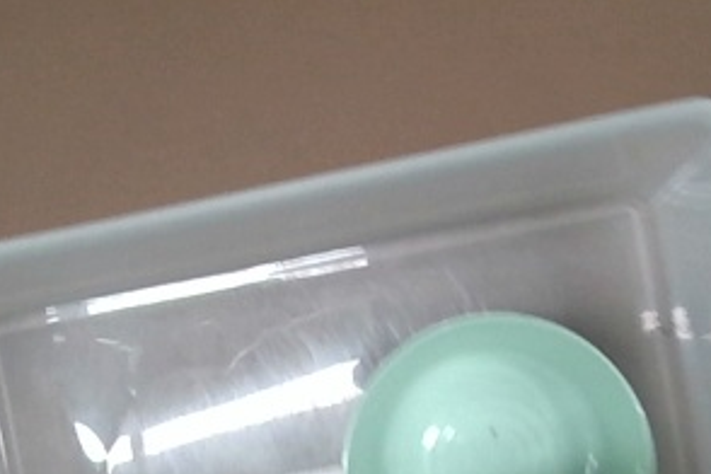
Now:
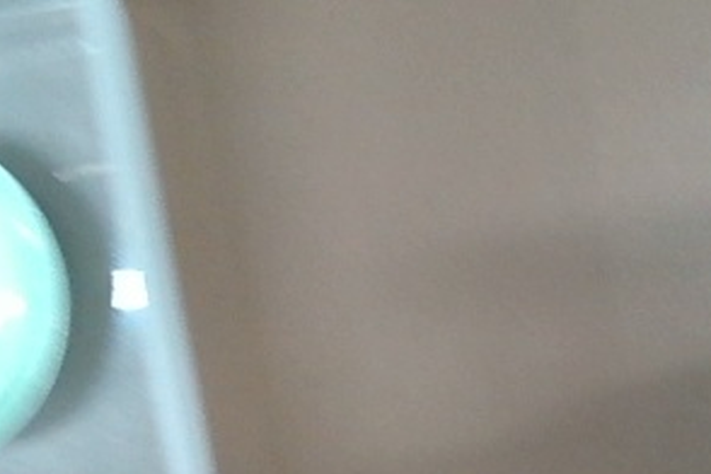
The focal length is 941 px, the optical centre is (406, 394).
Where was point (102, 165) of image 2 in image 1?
[642, 342]
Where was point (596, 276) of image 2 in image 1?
out of view
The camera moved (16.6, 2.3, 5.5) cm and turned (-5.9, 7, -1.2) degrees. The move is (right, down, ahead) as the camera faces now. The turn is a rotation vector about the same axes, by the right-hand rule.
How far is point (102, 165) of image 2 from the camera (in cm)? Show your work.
In image 1: (642, 342)
Lens distortion: small
Corrected for the turn = (642, 342) rotated by (5.9, -7, 1.2) degrees = (527, 250)
Disparity in x = 527 - 102 = 425 px
Pixels from centre = 527 - 406 = 121 px
Depth = (focal length × move right - pixels from centre × move ahead) / disparity = (941 × 16.6 - 121 × 5.5) / 425 = (15620.6 - 665.5) / 425 = 14955.1 / 425 = 35.2 cm
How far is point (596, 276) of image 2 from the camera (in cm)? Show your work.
In image 1: out of view, so can't triangulate
Estimated depth ≈ 37.0 cm
